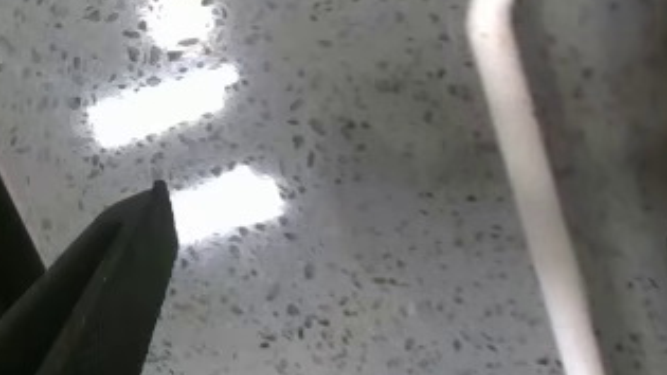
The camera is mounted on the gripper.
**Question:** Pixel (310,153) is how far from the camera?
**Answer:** 19.7 centimeters

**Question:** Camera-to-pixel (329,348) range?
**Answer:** 21.2 centimeters

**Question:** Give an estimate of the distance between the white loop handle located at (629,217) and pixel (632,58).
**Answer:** 4.4 centimeters

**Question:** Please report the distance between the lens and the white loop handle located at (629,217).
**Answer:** 19.2 centimeters

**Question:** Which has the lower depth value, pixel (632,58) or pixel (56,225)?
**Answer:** Pixel (632,58)

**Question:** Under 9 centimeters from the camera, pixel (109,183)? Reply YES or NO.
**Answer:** NO

